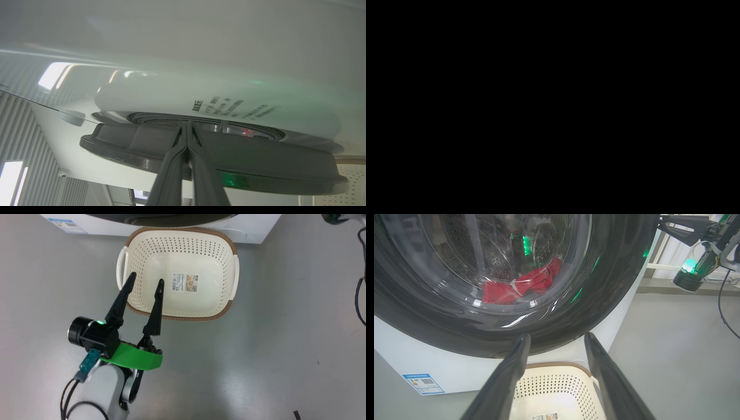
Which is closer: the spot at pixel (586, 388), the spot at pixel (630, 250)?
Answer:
In the comparison between the spot at pixel (586, 388) and the spot at pixel (630, 250), the closer to the camera is the spot at pixel (630, 250).
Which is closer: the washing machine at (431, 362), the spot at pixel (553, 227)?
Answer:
In the comparison between the washing machine at (431, 362) and the spot at pixel (553, 227), the closer to the camera is the spot at pixel (553, 227).
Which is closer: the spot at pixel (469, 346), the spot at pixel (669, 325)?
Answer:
In the comparison between the spot at pixel (469, 346) and the spot at pixel (669, 325), the closer to the camera is the spot at pixel (469, 346).
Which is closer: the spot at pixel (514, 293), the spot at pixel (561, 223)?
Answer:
In the comparison between the spot at pixel (514, 293) and the spot at pixel (561, 223), the closer to the camera is the spot at pixel (561, 223).
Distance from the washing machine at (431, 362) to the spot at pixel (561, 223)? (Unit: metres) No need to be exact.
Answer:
The vector from the spot at pixel (561, 223) to the washing machine at (431, 362) has a length of 0.44 m.
